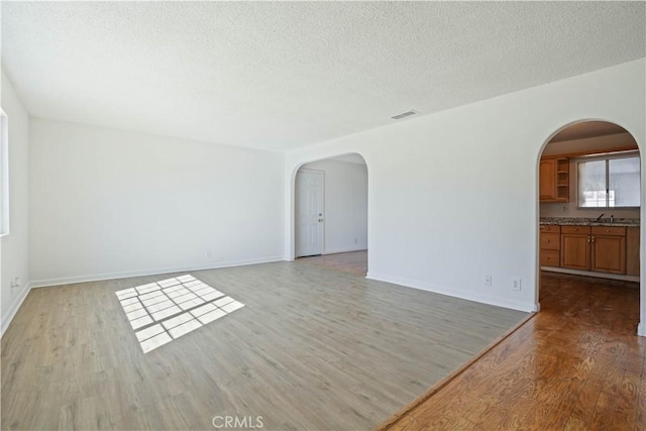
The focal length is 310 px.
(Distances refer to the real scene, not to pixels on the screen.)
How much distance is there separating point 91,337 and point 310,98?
3.35 metres

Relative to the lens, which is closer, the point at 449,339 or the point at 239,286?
the point at 449,339

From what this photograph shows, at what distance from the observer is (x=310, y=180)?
8.05m

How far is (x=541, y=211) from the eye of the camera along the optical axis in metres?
6.45

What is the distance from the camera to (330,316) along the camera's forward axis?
3.37 meters

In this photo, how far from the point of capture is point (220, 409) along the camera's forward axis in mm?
1777

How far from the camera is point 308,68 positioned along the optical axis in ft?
9.86

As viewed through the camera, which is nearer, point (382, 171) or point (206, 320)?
point (206, 320)

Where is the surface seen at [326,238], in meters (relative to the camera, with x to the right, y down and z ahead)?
(0.10, 0.63, 8.43)

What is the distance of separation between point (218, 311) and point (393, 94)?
323 centimetres

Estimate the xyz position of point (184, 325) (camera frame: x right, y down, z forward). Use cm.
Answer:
(-138, 109, 309)

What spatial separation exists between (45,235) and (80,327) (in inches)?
99.3

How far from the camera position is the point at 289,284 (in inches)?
193

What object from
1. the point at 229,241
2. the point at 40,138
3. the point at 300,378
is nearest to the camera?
the point at 300,378

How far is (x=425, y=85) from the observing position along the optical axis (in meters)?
3.41

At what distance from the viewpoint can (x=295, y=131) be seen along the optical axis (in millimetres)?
5406

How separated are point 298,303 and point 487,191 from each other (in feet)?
8.96

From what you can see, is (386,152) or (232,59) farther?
(386,152)

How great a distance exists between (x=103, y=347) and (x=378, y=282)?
11.9 ft

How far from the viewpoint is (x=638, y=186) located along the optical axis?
17.2 feet

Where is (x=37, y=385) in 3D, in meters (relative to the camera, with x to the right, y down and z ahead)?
(-1.84, 1.09, 2.01)

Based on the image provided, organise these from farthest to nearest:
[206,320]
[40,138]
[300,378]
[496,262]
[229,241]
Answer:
[229,241]
[40,138]
[496,262]
[206,320]
[300,378]

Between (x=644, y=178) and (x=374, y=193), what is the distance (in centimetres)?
314
